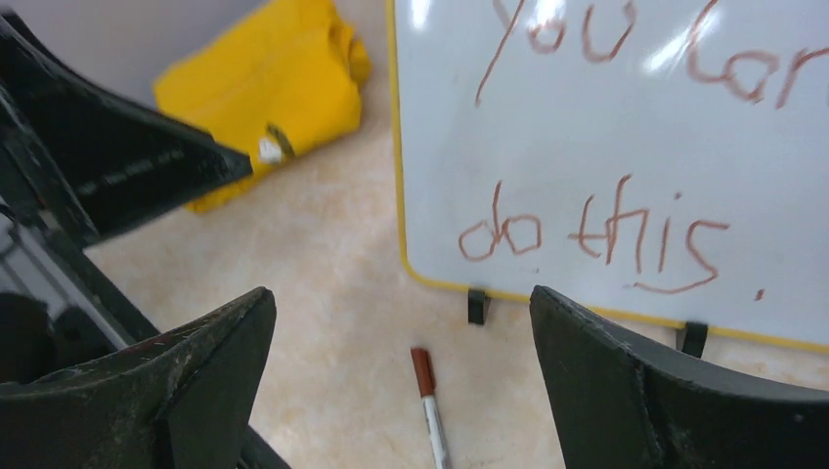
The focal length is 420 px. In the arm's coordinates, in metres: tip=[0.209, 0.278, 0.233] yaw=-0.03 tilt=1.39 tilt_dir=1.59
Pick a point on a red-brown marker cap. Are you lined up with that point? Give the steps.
Red-brown marker cap: pixel (424, 373)
Where the gripper would land if it went straight down: (473, 395)
Offset right in the picture ≈ -0.038 m
Offset up in the picture ≈ 0.017 m
Picture right, in the arm's axes = (cos(yaw), sin(yaw)) = (cos(-0.03), sin(-0.03)) = (1.000, -0.030)
Picture up, in the arm's axes = (-sin(yaw), cos(yaw)) = (0.030, 1.000)
Move = offset right × picture right + offset up × picture up = -0.038 × (1.000, -0.030) + 0.017 × (0.030, 1.000) = (-0.037, 0.018) m
Goal = tip + move = (0.209, 0.278) + (-0.037, 0.018) = (0.172, 0.296) m
Distance to move = √((-0.037)² + 0.018²) = 0.041 m
Lined up (within 0.02 m)? 0.041 ≥ 0.02, so no
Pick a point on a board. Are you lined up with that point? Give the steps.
Board: pixel (611, 124)
Where the gripper would land if it went straight down: (473, 395)
Offset right in the picture ≈ 0.108 m
Offset up in the picture ≈ 0.129 m
Picture right, in the arm's axes = (cos(yaw), sin(yaw)) = (cos(-0.03), sin(-0.03)) = (1.000, -0.030)
Picture up, in the arm's axes = (-sin(yaw), cos(yaw)) = (0.030, 1.000)
Move = offset right × picture right + offset up × picture up = 0.108 × (1.000, -0.030) + 0.129 × (0.030, 1.000) = (0.112, 0.126) m
Goal = tip + move = (0.209, 0.278) + (0.112, 0.126) = (0.321, 0.404) m
Distance to move = √(0.112² + 0.126²) = 0.169 m
Lined up (within 0.02 m)? 0.169 ≥ 0.02, so no
